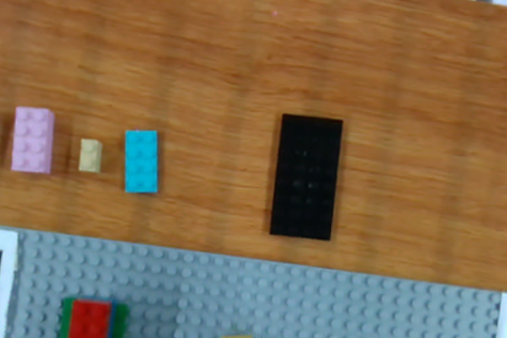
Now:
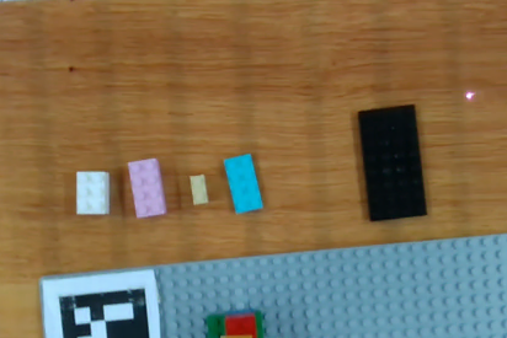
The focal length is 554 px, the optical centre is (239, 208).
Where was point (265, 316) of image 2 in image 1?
[130, 311]
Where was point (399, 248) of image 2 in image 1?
[292, 270]
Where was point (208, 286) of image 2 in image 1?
[75, 265]
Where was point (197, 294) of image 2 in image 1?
[60, 270]
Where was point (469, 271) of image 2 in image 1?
[361, 311]
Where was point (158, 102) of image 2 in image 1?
[70, 52]
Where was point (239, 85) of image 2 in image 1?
[162, 55]
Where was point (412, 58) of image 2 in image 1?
[353, 71]
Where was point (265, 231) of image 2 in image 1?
[153, 219]
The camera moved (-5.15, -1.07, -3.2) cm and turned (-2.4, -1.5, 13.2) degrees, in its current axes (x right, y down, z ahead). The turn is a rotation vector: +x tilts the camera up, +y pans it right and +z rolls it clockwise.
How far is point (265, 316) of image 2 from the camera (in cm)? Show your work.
Match in image 1: (130, 311)
Lens distortion: small
Without the rotation = (130, 311) rotated by (2.4, 1.5, -13.2) degrees = (169, 307)
Parallax in x = 169 - 265 = -96 px
Pixels from centre = 169 - 239 = -70 px
Depth = (focal length · move right - pixels from centre · move ahead) / parallax = (554 · (-5.15) - (-70) · (-3.2)) / (-96) = (-2853.1 - 224) / (-96) = -3077.1 / (-96) = 32.1 cm
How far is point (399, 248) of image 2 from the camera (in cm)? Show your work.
Match in image 1: (292, 270)
Lens distortion: small
Without the rotation = (292, 270) rotated by (2.4, 1.5, -13.2) degrees = (316, 232)
Parallax in x = 316 - 399 = -83 px
Pixels from centre = 316 - 239 = 77 px
Depth = (focal length · move right - pixels from centre · move ahead) / parallax = (554 · (-5.15) - 77 · (-3.2)) / (-83) = (-2853.1 - (-246.4)) / (-83) = -2606.7 / (-83) = 31.4 cm
